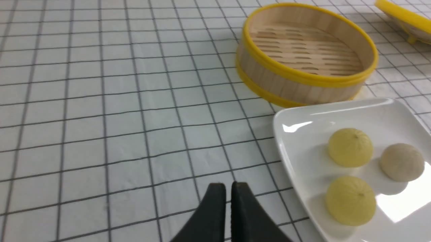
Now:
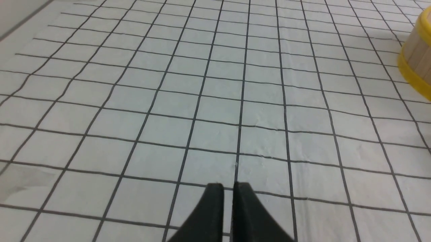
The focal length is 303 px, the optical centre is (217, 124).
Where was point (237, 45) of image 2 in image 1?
[93, 74]
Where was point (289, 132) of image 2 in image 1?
[151, 158]
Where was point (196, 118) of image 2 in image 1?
[63, 170]
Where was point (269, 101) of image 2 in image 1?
[131, 131]
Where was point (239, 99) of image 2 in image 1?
[102, 137]
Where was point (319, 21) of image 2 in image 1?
[169, 29]
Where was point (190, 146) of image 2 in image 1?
[62, 200]
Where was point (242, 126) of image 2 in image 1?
[108, 165]
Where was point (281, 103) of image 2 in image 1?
[141, 131]
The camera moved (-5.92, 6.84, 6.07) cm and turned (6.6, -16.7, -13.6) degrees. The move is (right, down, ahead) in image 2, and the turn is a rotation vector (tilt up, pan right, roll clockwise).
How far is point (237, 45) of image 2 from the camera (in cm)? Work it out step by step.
Match in image 1: (93, 74)
Lens distortion: small
With the camera's turn undone = (93, 74) rotated by (-6.6, 16.7, 13.6) degrees = (198, 96)
Disparity in y = 96 - 45 = 51 px
Pixels from centre = 96 - 124 = -28 px
Depth = (focal length * move down - pixels from centre * move ahead) / disparity = (303 * 6.84 - (-28) * 6.07) / 51 = (2072.52 - (-169.96)) / 51 = 2242.48 / 51 = 44.0 cm
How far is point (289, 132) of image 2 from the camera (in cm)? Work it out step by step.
Match in image 1: (151, 158)
Lens distortion: small
With the camera's turn undone = (151, 158) rotated by (-6.6, 16.7, 13.6) degrees = (229, 187)
Disparity in x = 229 - 289 = -60 px
Pixels from centre = 229 - 217 = 12 px
Depth = (focal length * move right - pixels from centre * move ahead) / disparity = (303 * (-5.92) - 12 * 6.07) / (-60) = (-1793.76 - 72.84) / (-60) = -1866.6 / (-60) = 31.1 cm
